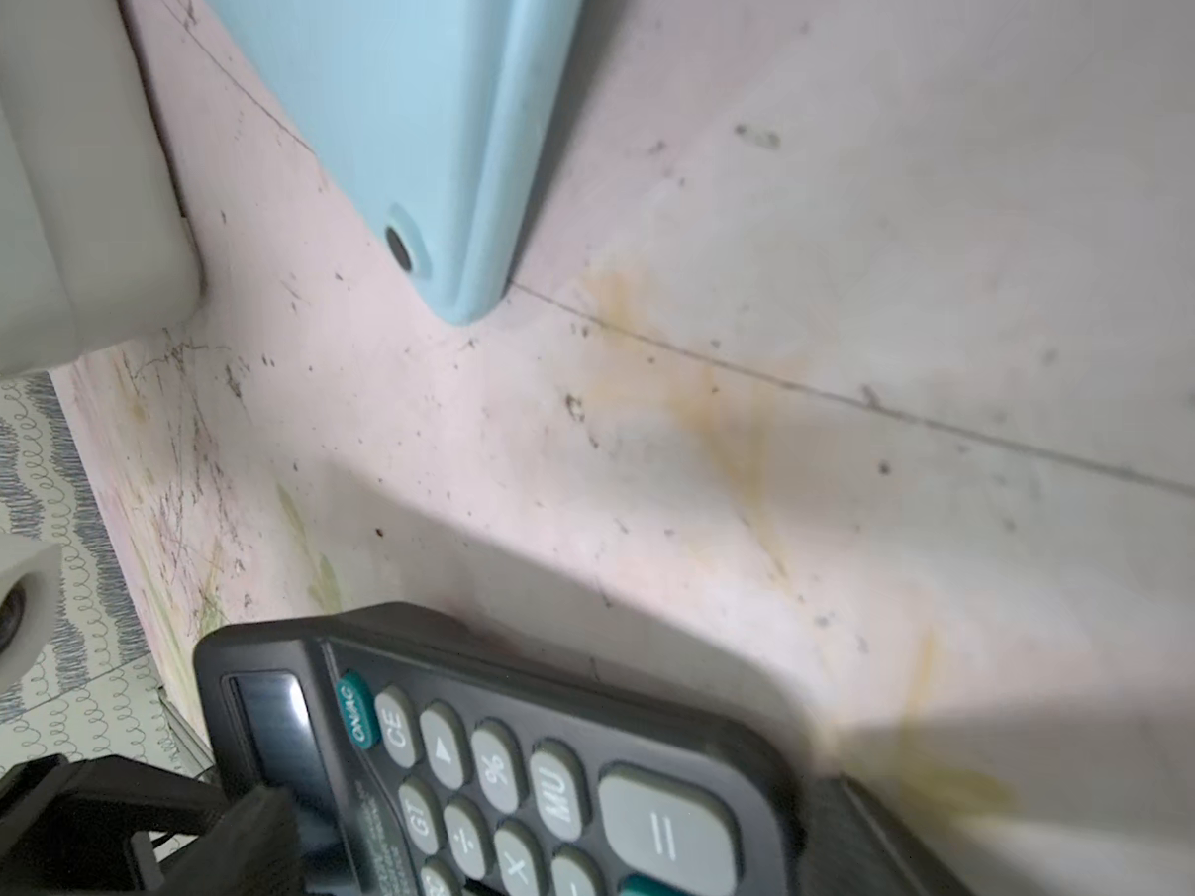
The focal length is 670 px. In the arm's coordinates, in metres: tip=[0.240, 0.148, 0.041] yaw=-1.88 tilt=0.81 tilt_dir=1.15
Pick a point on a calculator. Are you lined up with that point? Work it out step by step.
Calculator: at (576, 872)
Where the gripper would land, going straight down: (628, 749)
Offset right in the picture ≈ -0.006 m
Offset up in the picture ≈ -0.028 m
Picture right, in the arm's axes = (cos(yaw), sin(yaw)) = (cos(-1.88), sin(-1.88)) = (-0.304, -0.953)
Picture up, in the arm's axes = (-sin(yaw), cos(yaw)) = (0.953, -0.304)
Move = offset right · picture right + offset up · picture up = -0.006 · (-0.304, -0.953) + (-0.028) · (0.953, -0.304) = (-0.025, 0.014) m
New position = tip + move = (0.240, 0.148) + (-0.025, 0.014) = (0.215, 0.162) m
Distance to move = √((-0.025)² + 0.014²) = 0.029 m
Lined up (within 0.02 m)? 0.029 ≥ 0.02, so no
